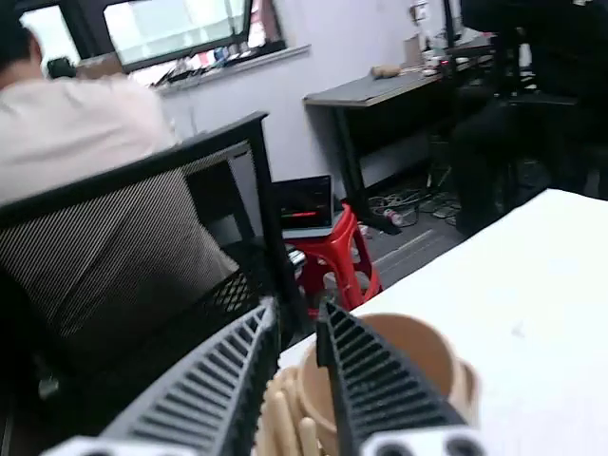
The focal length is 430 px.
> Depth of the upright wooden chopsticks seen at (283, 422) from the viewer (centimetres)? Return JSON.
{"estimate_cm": 19.1}
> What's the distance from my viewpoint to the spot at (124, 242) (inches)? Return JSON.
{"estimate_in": 23.5}
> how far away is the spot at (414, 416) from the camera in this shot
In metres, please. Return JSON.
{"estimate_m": 0.082}
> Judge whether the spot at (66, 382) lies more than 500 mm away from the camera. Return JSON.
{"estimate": true}
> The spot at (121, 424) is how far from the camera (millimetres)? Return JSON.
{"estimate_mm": 80}
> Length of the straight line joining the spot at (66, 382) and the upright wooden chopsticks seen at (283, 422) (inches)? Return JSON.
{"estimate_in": 22.6}
